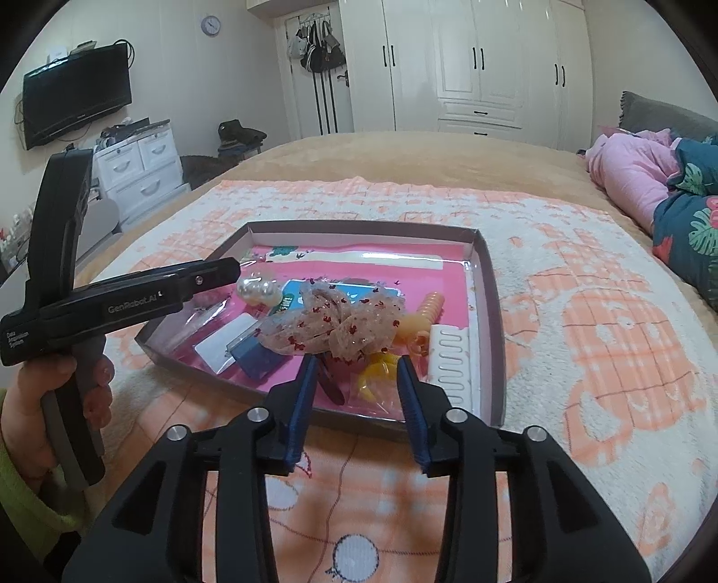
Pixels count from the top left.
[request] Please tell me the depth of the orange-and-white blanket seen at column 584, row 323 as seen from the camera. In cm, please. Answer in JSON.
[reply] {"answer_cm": 20.1}
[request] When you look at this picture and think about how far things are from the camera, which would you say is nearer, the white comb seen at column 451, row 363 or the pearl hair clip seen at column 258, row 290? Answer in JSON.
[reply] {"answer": "white comb"}
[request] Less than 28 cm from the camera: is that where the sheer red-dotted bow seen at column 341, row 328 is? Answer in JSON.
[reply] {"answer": true}
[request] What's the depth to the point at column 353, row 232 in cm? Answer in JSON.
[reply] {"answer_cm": 32.7}
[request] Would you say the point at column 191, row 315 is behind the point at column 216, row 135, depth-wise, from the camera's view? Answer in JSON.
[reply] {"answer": false}
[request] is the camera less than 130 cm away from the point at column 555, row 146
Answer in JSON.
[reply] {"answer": false}
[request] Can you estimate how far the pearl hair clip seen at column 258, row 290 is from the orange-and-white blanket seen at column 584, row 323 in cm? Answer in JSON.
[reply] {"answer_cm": 32.0}
